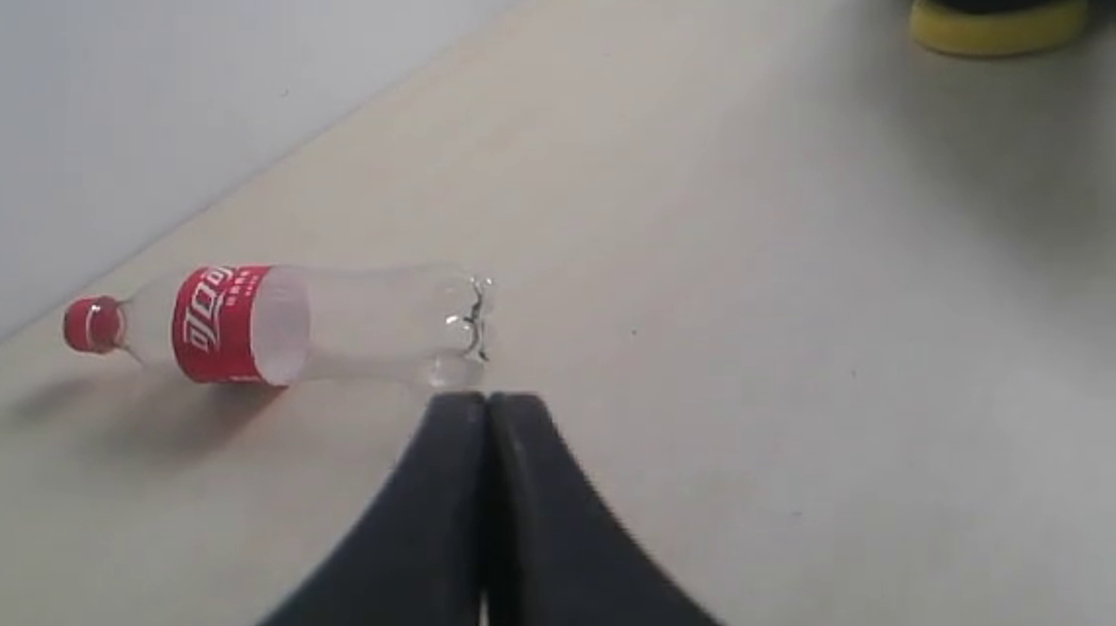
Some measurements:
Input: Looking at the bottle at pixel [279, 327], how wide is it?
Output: Around 6.2cm across.
